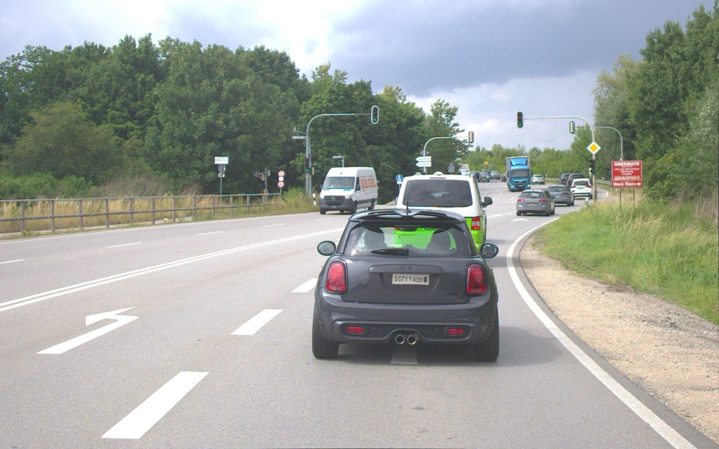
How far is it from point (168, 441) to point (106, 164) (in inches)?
2559

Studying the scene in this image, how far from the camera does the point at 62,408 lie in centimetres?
921

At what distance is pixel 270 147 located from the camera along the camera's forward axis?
3130 inches

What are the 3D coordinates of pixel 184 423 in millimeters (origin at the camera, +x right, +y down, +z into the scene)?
(-1161, 1363, 8646)

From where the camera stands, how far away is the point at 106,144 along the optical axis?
72304 mm

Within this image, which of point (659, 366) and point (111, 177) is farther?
point (111, 177)

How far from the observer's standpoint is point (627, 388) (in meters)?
10.5

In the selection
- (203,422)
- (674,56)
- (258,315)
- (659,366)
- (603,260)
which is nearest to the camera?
(203,422)

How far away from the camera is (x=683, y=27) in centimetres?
6948

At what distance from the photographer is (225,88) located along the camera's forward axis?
256 ft

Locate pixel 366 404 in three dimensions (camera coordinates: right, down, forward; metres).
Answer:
(0.07, 1.38, 9.66)

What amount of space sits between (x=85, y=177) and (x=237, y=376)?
55177mm

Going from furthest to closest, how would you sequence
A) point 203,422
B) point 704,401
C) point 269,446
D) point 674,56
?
point 674,56 → point 704,401 → point 203,422 → point 269,446

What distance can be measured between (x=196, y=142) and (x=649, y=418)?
231 feet

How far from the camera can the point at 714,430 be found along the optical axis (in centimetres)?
913

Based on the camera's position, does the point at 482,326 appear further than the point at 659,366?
No

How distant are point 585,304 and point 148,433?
11777 mm

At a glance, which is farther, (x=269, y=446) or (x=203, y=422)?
(x=203, y=422)

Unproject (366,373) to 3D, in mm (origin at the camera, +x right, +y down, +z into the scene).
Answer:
(84, 1341, 11301)

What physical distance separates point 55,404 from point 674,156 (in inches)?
2480

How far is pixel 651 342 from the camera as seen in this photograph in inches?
568

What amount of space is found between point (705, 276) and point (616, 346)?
8.89 meters

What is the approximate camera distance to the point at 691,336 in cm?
1515
